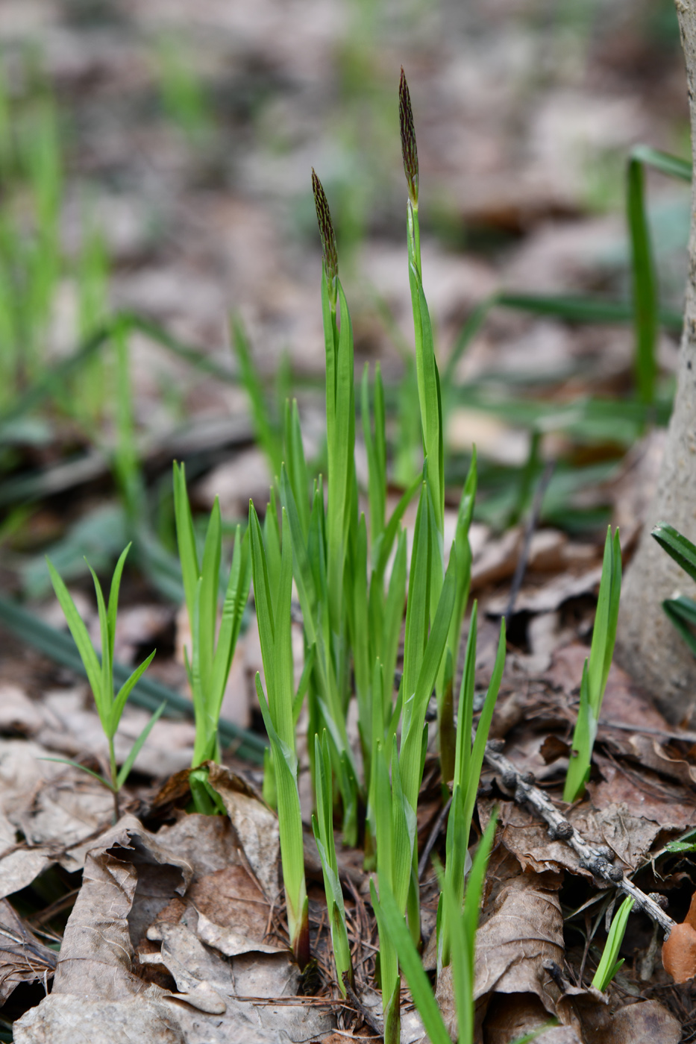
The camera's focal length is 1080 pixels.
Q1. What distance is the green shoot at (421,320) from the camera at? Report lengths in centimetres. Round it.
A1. 24 centimetres

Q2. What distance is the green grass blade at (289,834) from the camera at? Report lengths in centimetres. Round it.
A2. 25 centimetres

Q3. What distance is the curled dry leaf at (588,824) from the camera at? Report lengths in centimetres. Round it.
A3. 26 centimetres

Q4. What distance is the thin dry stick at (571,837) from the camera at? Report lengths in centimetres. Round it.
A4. 26 centimetres

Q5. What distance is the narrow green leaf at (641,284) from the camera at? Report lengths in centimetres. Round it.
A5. 39 centimetres

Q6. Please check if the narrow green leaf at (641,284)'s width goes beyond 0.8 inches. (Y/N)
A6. N

